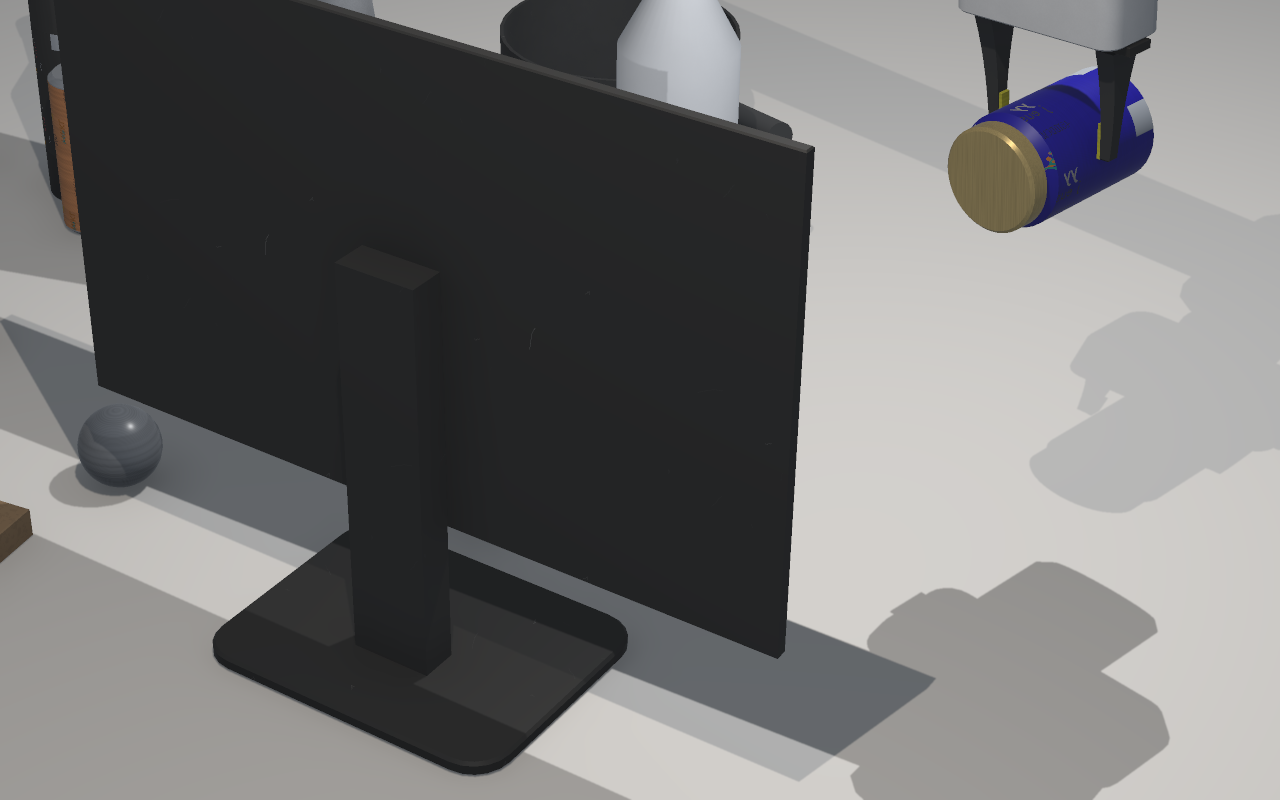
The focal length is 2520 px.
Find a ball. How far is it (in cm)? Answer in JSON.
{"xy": [120, 445], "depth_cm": 167.7}
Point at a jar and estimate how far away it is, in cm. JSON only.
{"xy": [1044, 154], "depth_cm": 144.3}
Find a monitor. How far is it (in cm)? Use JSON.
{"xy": [449, 342], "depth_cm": 142.7}
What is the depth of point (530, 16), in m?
2.145
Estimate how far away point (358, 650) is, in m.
1.550
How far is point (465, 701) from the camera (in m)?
1.510
